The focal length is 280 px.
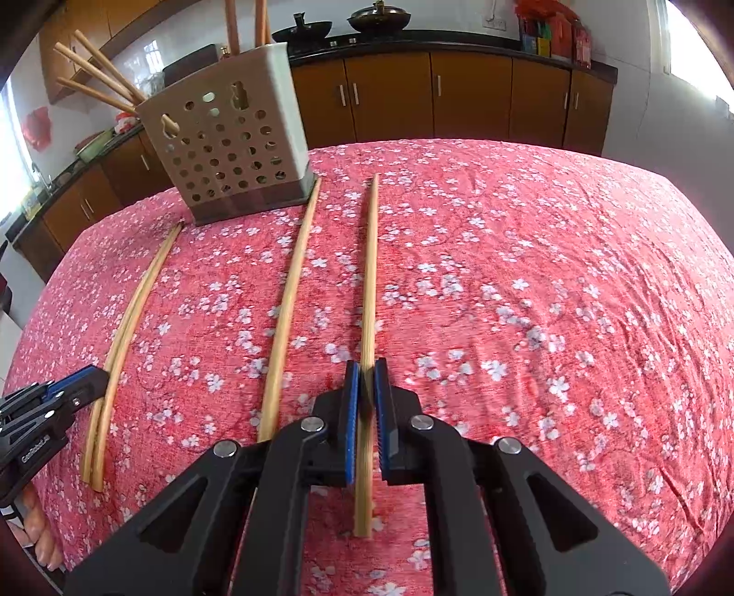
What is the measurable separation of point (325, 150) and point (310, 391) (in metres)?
0.289

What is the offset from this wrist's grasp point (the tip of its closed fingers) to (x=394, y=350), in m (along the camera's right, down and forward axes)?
(0.013, -0.011, 0.007)

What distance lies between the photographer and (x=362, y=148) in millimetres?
300

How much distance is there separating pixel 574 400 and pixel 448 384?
2.62 inches

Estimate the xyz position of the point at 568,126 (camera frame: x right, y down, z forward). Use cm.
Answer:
(111.6, -94.7, 104.6)

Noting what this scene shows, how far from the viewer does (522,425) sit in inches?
4.04

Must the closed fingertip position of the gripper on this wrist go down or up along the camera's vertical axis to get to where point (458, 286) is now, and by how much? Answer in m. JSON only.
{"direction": "up", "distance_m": 0.043}

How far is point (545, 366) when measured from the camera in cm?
11.7

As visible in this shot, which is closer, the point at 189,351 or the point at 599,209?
the point at 189,351

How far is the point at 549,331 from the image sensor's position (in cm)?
12.9

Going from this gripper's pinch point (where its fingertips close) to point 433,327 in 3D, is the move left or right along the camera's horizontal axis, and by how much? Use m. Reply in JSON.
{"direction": "right", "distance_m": 0.033}

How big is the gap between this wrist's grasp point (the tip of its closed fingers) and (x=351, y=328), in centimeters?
2.8

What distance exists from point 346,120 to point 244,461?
1.351 m

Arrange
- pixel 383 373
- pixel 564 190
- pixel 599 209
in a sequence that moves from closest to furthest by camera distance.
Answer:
pixel 383 373
pixel 599 209
pixel 564 190

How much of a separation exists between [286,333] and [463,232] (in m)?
0.135

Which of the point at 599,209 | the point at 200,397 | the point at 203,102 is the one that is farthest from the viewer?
the point at 599,209

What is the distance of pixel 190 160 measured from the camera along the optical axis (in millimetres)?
187

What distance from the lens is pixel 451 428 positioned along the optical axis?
0.074 meters

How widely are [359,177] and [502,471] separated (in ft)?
0.841

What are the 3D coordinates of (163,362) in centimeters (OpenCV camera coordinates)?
(-13.0, 4.1, 14.3)

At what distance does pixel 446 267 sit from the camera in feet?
0.546

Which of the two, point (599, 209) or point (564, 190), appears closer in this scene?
point (599, 209)

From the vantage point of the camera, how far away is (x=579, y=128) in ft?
3.405

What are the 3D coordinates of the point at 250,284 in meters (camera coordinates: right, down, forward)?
(-0.077, -0.009, 0.177)

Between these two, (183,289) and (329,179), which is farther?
(329,179)

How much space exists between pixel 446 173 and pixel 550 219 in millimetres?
107

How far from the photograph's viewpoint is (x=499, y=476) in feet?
0.186
